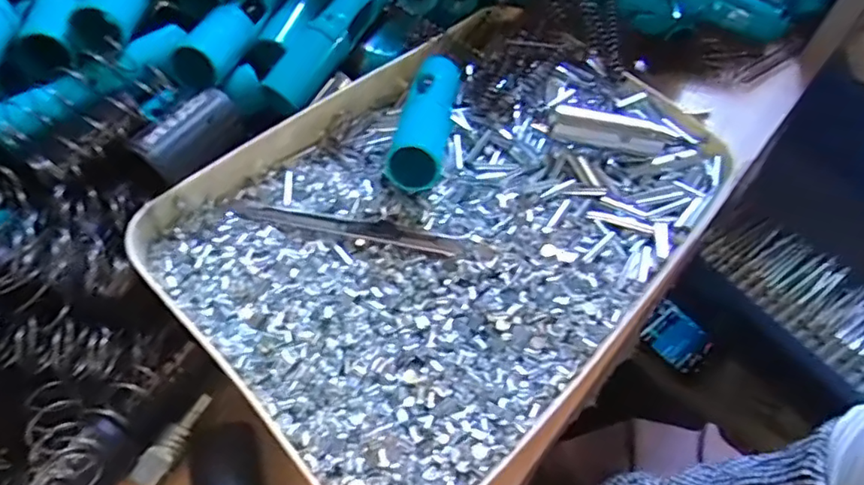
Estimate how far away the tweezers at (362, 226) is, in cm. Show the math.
Edge pixels: (235, 204), (493, 254)
Actual size across the view ~ 14.7 cm
Size in the image = sqrt((493 - 235)**2 + (254 - 204)**2) = 263 px
Focal length ~ 580 px
Distance = focal length * actual size / size in the image = 580 * 14.7 / 263 = 32.4 cm
